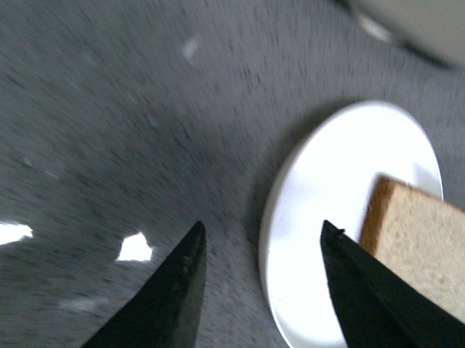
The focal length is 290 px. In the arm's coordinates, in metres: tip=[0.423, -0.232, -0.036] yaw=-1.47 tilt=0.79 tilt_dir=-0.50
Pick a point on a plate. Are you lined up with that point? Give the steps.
Plate: at (325, 181)
Where the gripper would land, going straight down: (195, 222)
Error right in the image: about 0.088 m
Error up in the image: about 0.027 m
Image right, in the arm's axes = (cos(yaw), sin(yaw)) = (cos(-1.47), sin(-1.47)) = (0.101, -0.995)
Image up, in the arm's axes = (-sin(yaw), cos(yaw)) = (0.995, 0.101)
Move = error right * image right + error up * image up = 0.088 * (0.101, -0.995) + 0.027 * (0.995, 0.101) = (0.036, -0.085) m
New position = tip + move = (0.423, -0.232) + (0.036, -0.085) = (0.459, -0.317) m
Length of the move = sqrt(0.036^2 + (-0.085)^2) = 0.092 m
Lined up (within 0.02 m)? 0.092 >= 0.02, so no
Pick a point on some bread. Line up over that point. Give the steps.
Bread: at (414, 231)
Where the gripper would land, going straight down: (195, 222)
Error right in the image: about 0.162 m
Error up in the image: about -0.006 m
Image right, in the arm's axes = (cos(yaw), sin(yaw)) = (cos(-1.47), sin(-1.47)) = (0.101, -0.995)
Image up, in the arm's axes = (-sin(yaw), cos(yaw)) = (0.995, 0.101)
Move = error right * image right + error up * image up = 0.162 * (0.101, -0.995) + (-0.006) * (0.995, 0.101) = (0.010, -0.162) m
New position = tip + move = (0.423, -0.232) + (0.010, -0.162) = (0.433, -0.394) m
Length of the move = sqrt(0.010^2 + (-0.162)^2) = 0.162 m
Lined up before the move (within 0.02 m)? 0.162 >= 0.02, so no
